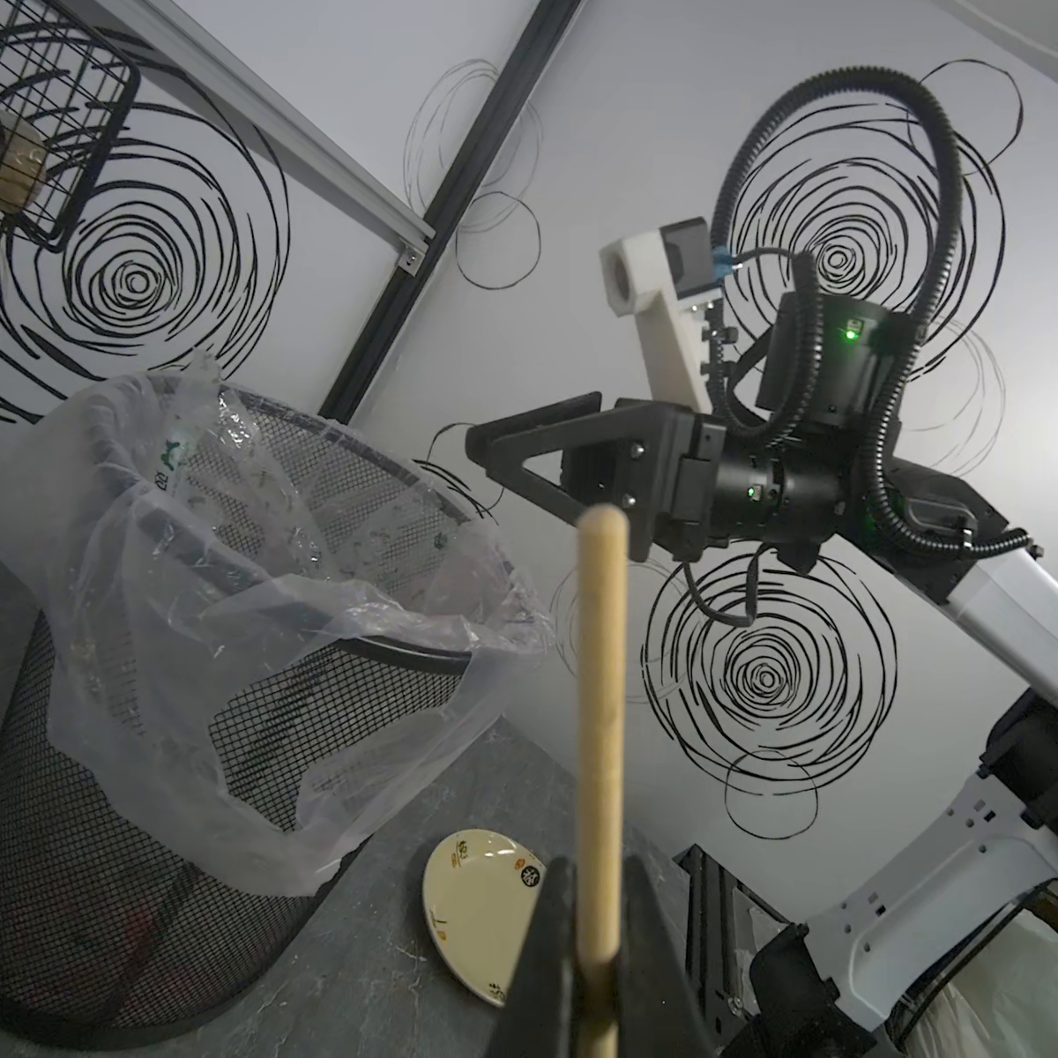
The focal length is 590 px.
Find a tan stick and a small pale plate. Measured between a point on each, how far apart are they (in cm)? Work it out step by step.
Tan stick: pixel (600, 523), depth ≈ 5.9 cm
Small pale plate: pixel (483, 875), depth ≈ 53.0 cm
Offset in the image plane ≈ 30.3 cm
Depth offset = 53.0 - 5.9 = 47.1 cm
Distance = √(offset in the image plane² + depth offset²) = √(30.3² + 47.1²) = 56.0 cm
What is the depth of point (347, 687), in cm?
24.1
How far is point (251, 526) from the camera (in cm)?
37.1
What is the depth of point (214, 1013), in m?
0.330
